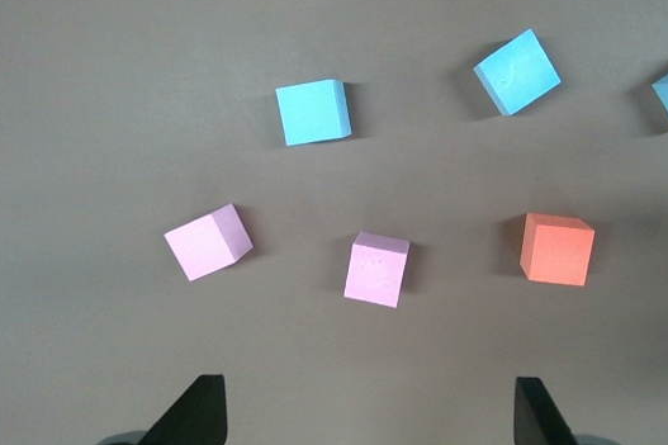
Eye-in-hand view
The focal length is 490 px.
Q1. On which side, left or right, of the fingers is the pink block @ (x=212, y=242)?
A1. Left.

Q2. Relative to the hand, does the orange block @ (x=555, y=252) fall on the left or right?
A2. Right.

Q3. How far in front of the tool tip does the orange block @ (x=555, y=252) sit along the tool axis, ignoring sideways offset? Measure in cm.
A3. 35.4 centimeters.

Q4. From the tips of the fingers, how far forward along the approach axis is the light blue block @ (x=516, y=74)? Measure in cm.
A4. 33.5 centimeters.

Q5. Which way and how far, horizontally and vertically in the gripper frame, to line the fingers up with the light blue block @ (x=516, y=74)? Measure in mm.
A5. 123 millimeters to the right, 177 millimeters up.

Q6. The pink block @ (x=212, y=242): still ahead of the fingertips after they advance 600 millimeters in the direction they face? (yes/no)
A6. No.

